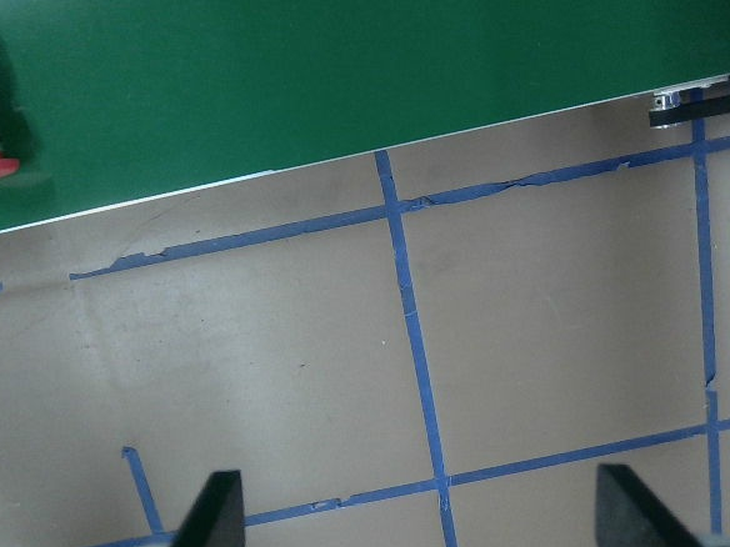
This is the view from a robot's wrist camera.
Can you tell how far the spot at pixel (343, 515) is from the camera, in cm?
Roughly 50.1 cm.
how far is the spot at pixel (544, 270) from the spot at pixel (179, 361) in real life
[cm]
Looks like 29.7 cm.
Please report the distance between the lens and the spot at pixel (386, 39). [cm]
Close to 34.3 cm.
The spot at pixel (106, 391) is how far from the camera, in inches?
18.3 in, roughly.
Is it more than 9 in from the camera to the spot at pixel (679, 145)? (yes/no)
yes
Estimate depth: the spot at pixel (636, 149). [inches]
Maybe 17.0 in.
